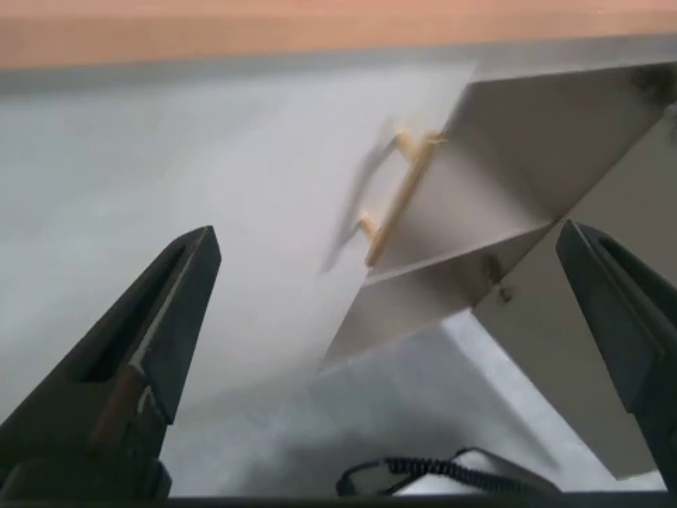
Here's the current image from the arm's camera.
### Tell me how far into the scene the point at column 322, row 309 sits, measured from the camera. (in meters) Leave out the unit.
0.523

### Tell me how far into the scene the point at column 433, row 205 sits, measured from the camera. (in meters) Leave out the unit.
0.642

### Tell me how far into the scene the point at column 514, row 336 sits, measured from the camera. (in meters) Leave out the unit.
0.854

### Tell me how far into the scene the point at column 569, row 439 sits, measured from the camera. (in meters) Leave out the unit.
0.962

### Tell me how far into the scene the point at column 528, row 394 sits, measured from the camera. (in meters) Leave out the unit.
1.004

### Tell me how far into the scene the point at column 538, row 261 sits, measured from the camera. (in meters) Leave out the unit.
0.746

